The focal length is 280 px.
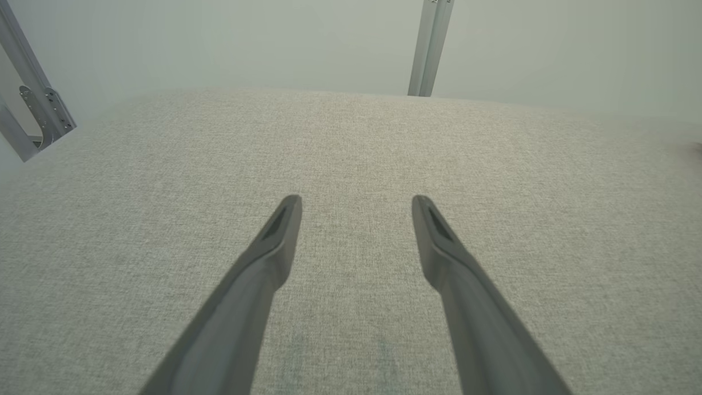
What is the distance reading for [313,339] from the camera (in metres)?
0.157

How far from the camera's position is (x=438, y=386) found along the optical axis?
14.6cm

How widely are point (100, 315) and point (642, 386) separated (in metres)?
0.311

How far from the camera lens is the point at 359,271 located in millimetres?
186

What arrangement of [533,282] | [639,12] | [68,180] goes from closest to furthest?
[533,282]
[68,180]
[639,12]

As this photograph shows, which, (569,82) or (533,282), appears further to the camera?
(569,82)

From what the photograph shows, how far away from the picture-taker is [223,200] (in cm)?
22.4

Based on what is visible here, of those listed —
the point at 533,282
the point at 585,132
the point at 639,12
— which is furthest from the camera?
the point at 639,12

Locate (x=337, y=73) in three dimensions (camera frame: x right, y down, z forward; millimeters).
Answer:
(-32, -321, 702)

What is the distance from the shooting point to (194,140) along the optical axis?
288 mm

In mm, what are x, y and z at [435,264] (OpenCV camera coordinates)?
(25, 19, 81)

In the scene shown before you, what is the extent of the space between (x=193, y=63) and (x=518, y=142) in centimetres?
74.7

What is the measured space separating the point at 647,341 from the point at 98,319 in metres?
0.326

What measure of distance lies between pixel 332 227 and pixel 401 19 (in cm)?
61.0

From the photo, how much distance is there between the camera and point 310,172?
0.834 feet

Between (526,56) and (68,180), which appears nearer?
(68,180)

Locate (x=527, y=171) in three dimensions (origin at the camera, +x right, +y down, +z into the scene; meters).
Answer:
(0.174, -0.026, 0.270)

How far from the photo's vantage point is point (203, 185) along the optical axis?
0.236 m

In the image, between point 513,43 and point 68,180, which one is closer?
point 68,180

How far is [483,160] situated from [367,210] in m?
0.141

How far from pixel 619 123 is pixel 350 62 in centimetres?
54.4

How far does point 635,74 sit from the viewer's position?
672 millimetres

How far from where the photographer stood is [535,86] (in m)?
0.720
